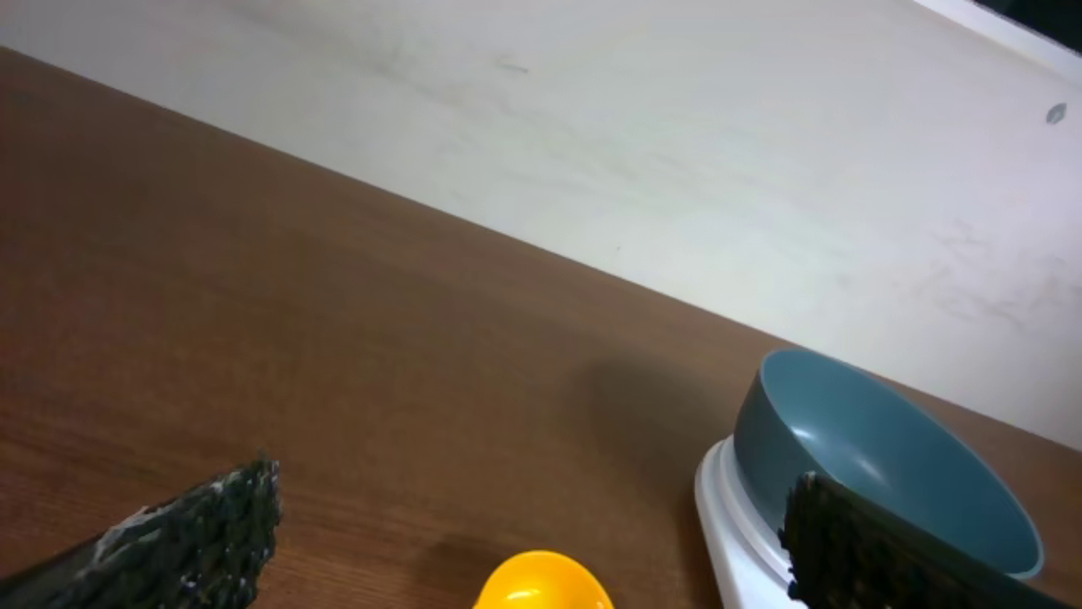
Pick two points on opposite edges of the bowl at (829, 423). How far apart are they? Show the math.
Physical span ≈ 17.0 cm
Edges: (736, 429), (1003, 482)
Apparent span = √((1003 - 736)² + (482 - 429)²) = 272 px
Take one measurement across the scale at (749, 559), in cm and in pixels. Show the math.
Physical span ≈ 3.5 cm
Edges: (707, 543), (765, 523)
Apparent span = √((765 - 707)² + (543 - 523)²) = 61 px
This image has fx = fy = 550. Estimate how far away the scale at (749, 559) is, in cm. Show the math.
Distance from the camera = focal length × physical span / apparent span = 550 × 3.5 / 61 = 31.6 cm
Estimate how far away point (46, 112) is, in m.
0.47
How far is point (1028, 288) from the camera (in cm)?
64.6
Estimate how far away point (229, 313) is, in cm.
35.0
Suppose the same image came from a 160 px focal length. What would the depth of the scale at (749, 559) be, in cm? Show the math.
Distance from the camera = focal length × physical span / apparent span = 160 × 3.5 / 61 = 9.2 cm
